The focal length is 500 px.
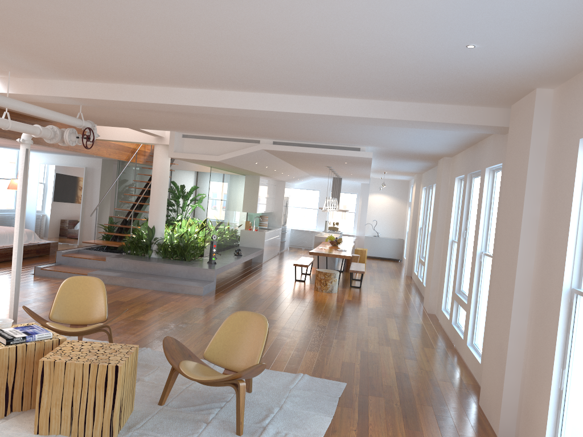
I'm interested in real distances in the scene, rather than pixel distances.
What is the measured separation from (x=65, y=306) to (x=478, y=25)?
4541 mm

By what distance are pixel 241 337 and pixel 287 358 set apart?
1407 millimetres

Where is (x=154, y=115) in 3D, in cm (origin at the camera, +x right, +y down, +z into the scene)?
(-186, -139, 684)

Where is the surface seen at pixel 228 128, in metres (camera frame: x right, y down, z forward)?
(-0.94, -1.33, 7.51)

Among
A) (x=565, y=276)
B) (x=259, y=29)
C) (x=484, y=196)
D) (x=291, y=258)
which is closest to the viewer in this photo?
(x=259, y=29)

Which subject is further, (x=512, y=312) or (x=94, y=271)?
(x=94, y=271)

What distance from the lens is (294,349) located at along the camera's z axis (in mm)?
5924

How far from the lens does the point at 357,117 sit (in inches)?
198

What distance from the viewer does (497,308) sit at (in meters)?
4.45

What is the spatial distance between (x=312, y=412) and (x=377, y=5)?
123 inches

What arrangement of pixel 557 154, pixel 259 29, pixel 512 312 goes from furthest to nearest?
1. pixel 512 312
2. pixel 557 154
3. pixel 259 29

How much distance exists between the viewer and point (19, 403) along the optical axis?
3700 millimetres

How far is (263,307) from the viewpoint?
26.2ft

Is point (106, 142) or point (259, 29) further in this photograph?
point (106, 142)

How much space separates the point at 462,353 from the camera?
6252mm

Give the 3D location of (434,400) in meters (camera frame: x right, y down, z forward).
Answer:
(1.33, 1.71, 4.73)

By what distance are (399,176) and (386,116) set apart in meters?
10.4

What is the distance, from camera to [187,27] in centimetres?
325

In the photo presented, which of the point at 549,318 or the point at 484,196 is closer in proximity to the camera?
the point at 549,318

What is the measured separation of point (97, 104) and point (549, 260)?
4.85 metres

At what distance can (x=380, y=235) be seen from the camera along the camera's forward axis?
17.3 metres

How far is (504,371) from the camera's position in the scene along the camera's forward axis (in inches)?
160

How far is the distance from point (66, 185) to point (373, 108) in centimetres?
1087
